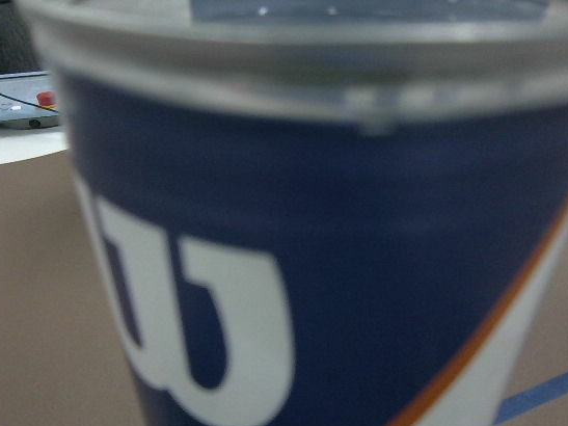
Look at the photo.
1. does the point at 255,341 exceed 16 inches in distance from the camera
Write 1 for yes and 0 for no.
0
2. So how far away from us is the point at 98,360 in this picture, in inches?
10.8
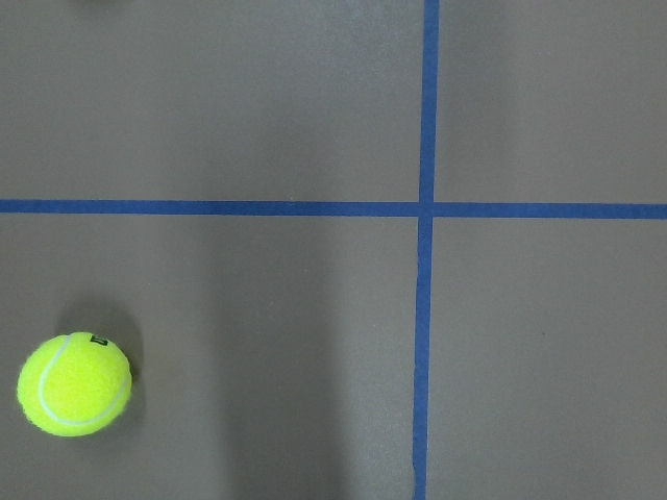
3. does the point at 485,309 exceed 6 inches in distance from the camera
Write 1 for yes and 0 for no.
1
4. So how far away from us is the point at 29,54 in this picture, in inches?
13.7
